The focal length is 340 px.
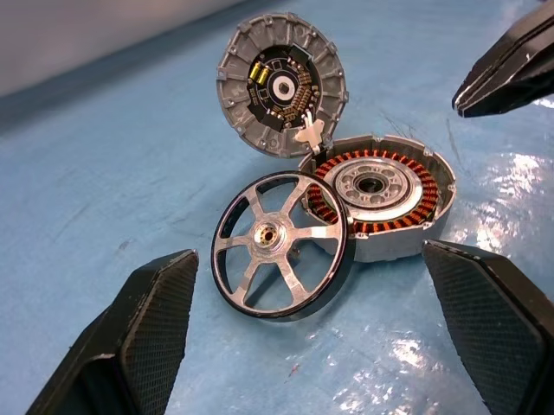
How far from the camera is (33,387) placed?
17.6cm

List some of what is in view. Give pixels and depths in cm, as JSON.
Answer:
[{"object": "housing", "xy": [385, 205], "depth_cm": 19.3}]

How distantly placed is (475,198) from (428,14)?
0.37 meters

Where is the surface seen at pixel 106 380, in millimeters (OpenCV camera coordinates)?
(-31, 30, 61)

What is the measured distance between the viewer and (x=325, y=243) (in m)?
0.19

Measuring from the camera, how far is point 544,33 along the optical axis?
0.393 ft

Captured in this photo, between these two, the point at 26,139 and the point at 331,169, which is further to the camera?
the point at 26,139

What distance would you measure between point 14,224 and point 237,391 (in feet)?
0.77

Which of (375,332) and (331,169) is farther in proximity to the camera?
(331,169)

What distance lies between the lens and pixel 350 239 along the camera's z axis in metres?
0.18

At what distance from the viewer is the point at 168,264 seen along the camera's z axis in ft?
0.29

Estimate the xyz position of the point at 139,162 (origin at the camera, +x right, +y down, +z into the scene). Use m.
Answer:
(-0.124, -0.046, 0.306)

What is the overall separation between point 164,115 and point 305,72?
0.629ft

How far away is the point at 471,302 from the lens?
8.0 centimetres

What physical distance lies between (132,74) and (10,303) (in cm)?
33.7

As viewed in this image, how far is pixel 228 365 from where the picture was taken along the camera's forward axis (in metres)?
0.17

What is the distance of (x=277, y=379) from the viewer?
0.540ft

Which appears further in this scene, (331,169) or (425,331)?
(331,169)
